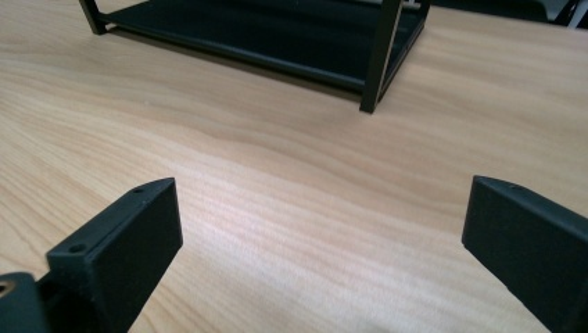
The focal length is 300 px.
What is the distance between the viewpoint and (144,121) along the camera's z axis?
7.45 inches

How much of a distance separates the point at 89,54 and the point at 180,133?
0.459 feet

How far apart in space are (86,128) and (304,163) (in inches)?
5.30

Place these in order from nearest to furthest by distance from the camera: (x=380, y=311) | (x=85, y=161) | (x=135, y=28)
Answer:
(x=380, y=311) < (x=85, y=161) < (x=135, y=28)

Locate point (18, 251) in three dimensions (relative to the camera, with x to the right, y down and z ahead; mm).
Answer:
(-115, 36, 125)

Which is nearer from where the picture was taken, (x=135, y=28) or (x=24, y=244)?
(x=24, y=244)

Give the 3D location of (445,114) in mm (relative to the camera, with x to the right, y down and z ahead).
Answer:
(108, -37, 213)

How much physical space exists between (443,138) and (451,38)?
0.605 ft

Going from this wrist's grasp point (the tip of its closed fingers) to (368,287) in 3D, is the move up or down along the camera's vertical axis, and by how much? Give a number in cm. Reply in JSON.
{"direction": "down", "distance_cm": 4.3}

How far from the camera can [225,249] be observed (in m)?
0.13

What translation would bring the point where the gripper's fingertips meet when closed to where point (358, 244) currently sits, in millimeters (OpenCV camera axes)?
(20, 29, 23)

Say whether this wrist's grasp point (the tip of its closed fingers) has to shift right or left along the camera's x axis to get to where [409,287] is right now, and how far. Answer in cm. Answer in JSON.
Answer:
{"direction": "right", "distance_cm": 3.9}

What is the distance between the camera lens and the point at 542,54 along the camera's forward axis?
0.30 m

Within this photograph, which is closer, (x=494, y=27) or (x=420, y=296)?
(x=420, y=296)

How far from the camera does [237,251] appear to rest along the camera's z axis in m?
0.13

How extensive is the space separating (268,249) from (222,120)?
0.317 feet

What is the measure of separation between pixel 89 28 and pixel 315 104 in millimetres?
236

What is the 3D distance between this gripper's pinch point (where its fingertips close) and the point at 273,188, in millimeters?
48

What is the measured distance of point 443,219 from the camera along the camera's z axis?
147 millimetres

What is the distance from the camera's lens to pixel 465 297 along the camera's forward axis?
12.0 centimetres

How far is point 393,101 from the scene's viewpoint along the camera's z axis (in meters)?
0.22

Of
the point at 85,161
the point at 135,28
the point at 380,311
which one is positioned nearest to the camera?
the point at 380,311

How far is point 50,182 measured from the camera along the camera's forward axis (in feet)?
0.50

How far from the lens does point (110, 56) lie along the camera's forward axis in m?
0.25

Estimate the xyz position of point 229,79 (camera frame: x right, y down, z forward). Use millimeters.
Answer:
(-49, -66, 229)

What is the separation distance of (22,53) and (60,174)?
16.4cm

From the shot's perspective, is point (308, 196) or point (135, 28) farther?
point (135, 28)
